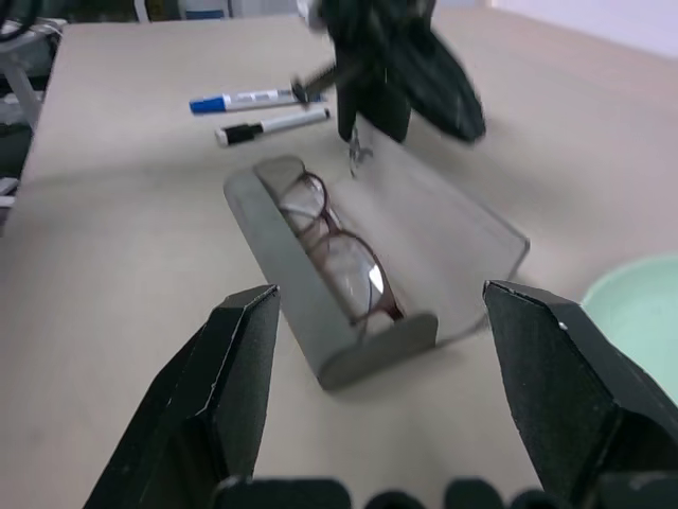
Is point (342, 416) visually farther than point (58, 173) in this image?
No

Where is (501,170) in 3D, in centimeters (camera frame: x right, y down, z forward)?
(12.8, -6.4, 31.3)

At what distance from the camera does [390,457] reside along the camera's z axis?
0.156 m

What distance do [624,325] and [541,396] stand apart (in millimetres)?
154

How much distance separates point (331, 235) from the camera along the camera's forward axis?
232 millimetres

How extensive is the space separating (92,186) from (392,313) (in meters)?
0.237

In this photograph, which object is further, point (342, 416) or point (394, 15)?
point (394, 15)

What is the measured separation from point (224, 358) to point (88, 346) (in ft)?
0.518

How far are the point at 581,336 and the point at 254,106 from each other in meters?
0.372

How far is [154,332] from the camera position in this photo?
199mm

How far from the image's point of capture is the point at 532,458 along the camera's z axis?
7.9cm

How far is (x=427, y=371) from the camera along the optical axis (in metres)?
0.185

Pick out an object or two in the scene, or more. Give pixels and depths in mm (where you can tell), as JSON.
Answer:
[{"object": "glasses", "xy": [341, 247]}, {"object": "case", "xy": [350, 287], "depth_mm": 199}]

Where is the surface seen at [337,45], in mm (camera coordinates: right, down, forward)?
(3, -112, 221)

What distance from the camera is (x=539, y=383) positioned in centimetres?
7.6

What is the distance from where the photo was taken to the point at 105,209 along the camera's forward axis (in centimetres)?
27.3

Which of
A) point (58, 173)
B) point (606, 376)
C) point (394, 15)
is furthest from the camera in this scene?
point (58, 173)

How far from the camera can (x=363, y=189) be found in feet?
0.937
